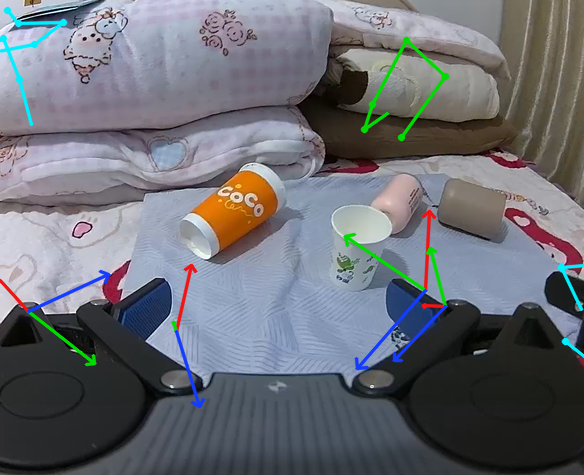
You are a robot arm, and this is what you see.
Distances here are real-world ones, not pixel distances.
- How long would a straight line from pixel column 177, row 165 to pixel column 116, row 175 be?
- approx. 10.4cm
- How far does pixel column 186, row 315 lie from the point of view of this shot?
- approx. 33.6cm
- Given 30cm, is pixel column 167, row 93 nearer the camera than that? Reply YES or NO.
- NO
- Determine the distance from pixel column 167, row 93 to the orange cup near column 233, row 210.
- approx. 21.4cm
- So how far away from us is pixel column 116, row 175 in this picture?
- approx. 48.0cm
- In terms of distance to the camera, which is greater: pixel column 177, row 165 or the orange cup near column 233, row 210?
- pixel column 177, row 165
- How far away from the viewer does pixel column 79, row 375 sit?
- approx. 5.6cm
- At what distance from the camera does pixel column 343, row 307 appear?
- approx. 36.5cm
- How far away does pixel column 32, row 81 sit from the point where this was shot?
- approx. 34.3cm
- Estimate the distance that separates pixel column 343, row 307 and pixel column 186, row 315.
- approx. 16.9cm
